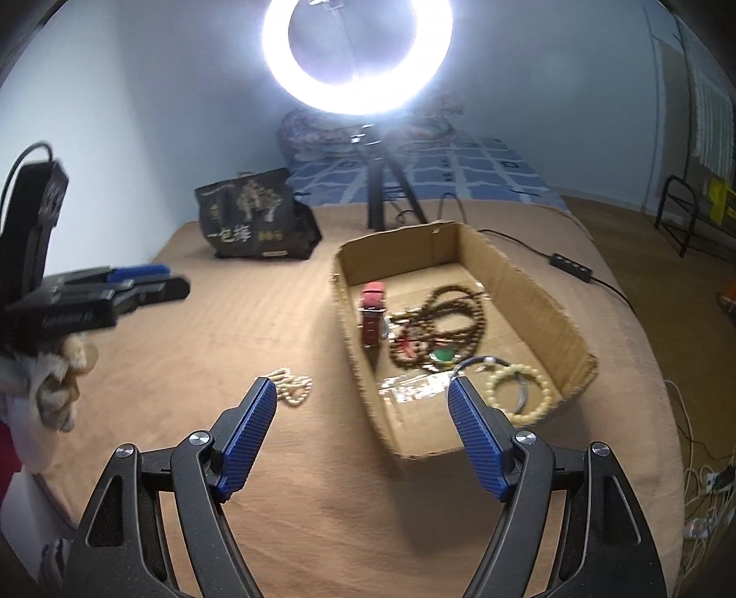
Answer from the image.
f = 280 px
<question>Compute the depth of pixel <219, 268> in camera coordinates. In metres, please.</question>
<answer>0.476 metres.</answer>
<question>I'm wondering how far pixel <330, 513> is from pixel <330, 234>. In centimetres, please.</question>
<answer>43.2 centimetres.</answer>
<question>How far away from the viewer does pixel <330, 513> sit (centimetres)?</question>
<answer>17.1 centimetres.</answer>
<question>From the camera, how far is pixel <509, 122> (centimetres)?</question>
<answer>115.0 centimetres.</answer>
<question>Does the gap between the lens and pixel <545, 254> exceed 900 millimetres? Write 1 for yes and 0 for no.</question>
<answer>0</answer>
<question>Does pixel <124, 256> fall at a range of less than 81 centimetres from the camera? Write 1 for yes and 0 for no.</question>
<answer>1</answer>
